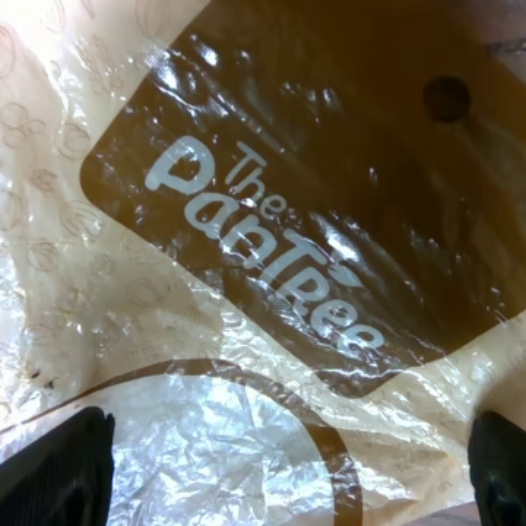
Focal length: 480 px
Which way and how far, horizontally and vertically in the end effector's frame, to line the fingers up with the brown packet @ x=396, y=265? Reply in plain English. Aligning the claw with the brown packet @ x=396, y=265 in the gripper's frame takes 0.018 metres to the right and 0.033 metres up.
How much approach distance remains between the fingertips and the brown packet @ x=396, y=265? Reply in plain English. Only counting the approach direction, the brown packet @ x=396, y=265 is forward of the fingertip plane by 0.010 metres.
